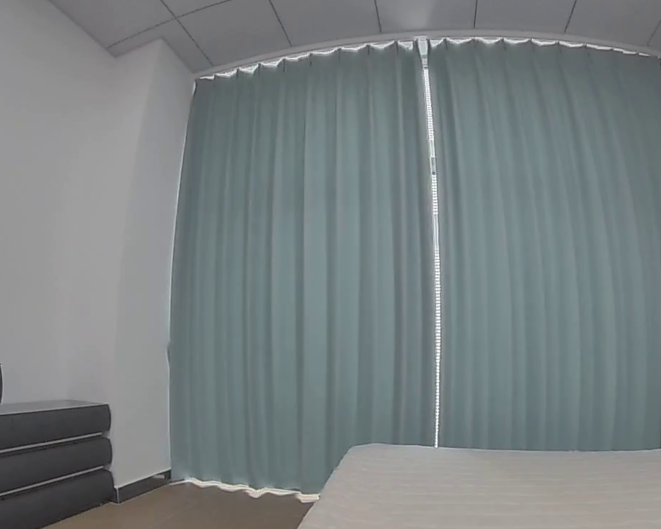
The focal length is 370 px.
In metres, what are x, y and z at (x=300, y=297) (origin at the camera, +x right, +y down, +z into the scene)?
(-0.175, 0.184, 2.167)

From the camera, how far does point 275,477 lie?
1.934m

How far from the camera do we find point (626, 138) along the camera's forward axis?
1.962 m

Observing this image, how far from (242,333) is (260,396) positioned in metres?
0.393

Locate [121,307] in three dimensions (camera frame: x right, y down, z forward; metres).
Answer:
(-1.162, 0.188, 1.932)

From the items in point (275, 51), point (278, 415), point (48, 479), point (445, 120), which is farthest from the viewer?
point (275, 51)

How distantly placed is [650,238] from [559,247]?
59.1 centimetres

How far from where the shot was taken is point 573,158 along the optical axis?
2010 mm

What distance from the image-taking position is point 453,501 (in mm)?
773

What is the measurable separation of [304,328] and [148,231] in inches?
44.58

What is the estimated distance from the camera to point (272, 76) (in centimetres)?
265.6

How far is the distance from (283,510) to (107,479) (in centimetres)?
97.8

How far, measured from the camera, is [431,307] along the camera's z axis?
1.966 m

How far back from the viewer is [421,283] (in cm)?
201.2

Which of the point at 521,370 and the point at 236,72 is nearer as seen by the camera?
the point at 521,370

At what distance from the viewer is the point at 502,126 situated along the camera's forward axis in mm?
2157

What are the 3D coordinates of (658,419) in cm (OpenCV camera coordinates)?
(184.1, 72.3, 153.5)

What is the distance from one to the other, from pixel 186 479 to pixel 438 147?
2.578 meters

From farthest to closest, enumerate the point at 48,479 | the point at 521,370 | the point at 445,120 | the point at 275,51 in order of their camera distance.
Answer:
1. the point at 275,51
2. the point at 445,120
3. the point at 521,370
4. the point at 48,479

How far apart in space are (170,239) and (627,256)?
2.769m

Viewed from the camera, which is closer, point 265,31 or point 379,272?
point 379,272

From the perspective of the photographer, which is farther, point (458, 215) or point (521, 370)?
point (458, 215)

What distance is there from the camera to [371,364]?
1957 millimetres
